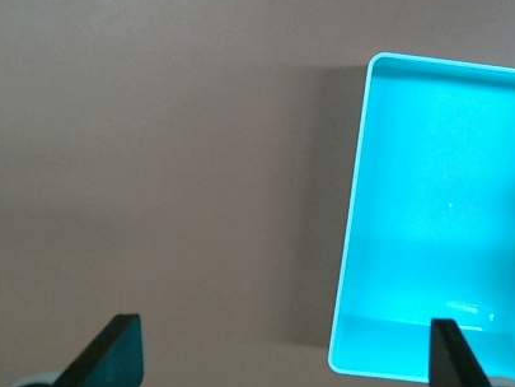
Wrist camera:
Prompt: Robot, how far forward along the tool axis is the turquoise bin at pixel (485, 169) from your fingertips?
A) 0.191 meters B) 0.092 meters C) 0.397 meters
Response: C

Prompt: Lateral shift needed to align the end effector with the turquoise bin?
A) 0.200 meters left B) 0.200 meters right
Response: B

